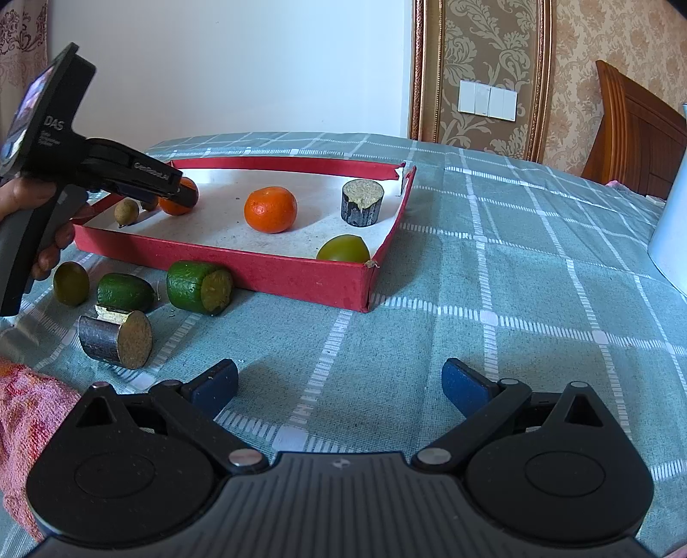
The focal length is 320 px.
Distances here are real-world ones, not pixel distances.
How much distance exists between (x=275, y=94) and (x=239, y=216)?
67.9 centimetres

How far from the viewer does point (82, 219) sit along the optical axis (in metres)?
0.259

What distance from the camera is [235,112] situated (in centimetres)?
80.8

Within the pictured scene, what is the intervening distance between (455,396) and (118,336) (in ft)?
0.545

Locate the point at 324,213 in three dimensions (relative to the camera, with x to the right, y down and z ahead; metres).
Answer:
(-0.015, -0.069, 0.299)

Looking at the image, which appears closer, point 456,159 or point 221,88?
point 456,159

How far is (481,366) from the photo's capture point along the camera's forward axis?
0.524 feet

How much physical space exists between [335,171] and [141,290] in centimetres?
23.5

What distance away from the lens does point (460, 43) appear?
23.81 inches

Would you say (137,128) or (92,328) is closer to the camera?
(92,328)

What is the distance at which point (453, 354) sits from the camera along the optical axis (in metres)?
0.167

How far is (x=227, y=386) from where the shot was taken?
12.0cm

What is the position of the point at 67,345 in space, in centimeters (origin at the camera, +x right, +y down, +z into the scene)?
(-19.2, 4.2, 16.2)

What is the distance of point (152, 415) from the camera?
76mm

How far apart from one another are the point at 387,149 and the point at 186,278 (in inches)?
17.00

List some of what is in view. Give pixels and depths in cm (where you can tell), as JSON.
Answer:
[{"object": "pink cloth", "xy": [26, 408]}, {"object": "green fruit", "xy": [125, 292], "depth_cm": 17.7}, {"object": "olive-coloured fruit", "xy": [71, 283], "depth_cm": 18.2}, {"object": "white container", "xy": [672, 228]}]

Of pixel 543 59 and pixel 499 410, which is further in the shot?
pixel 543 59

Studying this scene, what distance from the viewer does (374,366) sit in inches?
6.39
